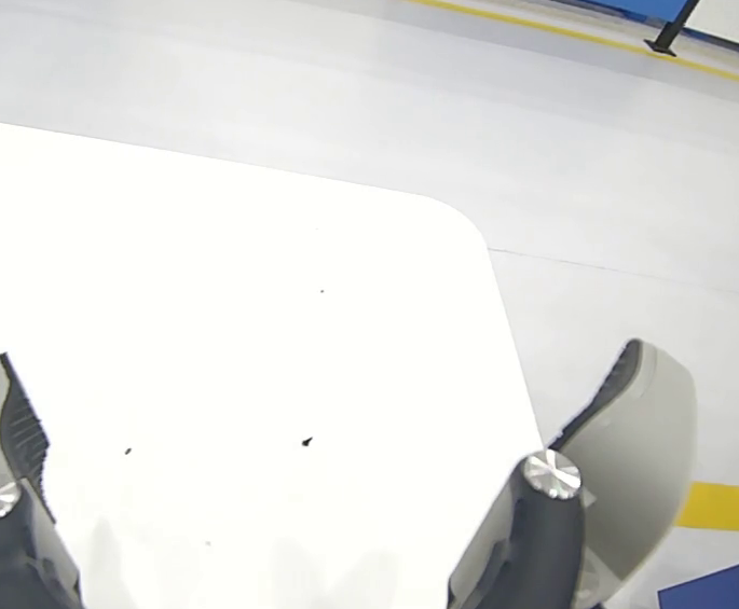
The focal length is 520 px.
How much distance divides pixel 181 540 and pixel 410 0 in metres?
2.716

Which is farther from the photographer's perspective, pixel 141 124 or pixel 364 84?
pixel 364 84

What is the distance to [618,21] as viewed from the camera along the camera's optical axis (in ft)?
8.956

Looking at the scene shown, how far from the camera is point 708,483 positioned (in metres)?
1.191

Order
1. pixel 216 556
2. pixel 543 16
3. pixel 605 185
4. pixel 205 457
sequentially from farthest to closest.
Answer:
pixel 543 16 > pixel 605 185 > pixel 205 457 > pixel 216 556

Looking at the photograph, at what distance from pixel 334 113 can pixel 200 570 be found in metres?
1.669

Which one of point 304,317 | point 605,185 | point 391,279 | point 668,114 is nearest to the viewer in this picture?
point 304,317

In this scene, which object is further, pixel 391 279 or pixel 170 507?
pixel 391 279

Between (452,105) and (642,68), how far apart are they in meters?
1.250

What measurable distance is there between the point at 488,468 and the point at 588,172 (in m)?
1.794

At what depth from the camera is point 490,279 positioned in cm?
39.6

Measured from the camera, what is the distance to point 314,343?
0.316 metres

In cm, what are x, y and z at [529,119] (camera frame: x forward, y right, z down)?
(200.8, 56.6, -66.9)

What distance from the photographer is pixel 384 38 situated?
215.3 centimetres

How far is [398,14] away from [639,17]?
1.229 meters

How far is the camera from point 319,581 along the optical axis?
22.7 centimetres

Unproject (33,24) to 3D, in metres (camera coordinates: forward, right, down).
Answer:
(1.636, -1.145, -0.963)

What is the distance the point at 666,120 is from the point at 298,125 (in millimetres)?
1608

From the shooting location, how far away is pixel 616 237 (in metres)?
1.664

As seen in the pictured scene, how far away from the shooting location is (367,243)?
0.390 metres

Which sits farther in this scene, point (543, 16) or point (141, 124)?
point (543, 16)

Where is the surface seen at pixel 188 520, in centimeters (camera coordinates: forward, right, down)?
(22.6, -8.5, 10.1)

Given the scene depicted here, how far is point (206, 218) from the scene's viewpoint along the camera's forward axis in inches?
14.30
